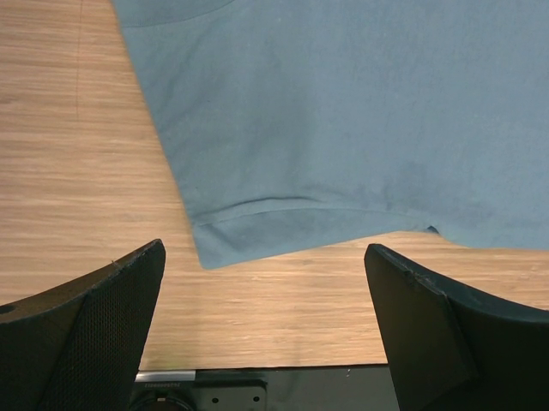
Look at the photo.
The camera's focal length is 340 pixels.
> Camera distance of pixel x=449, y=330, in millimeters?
82 mm
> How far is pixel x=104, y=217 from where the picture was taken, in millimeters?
281 mm
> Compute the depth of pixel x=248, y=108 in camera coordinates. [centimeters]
27 cm
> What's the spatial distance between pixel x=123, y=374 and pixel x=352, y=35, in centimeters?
27 cm
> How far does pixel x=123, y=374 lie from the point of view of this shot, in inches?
4 in
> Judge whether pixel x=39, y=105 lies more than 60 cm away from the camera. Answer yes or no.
No
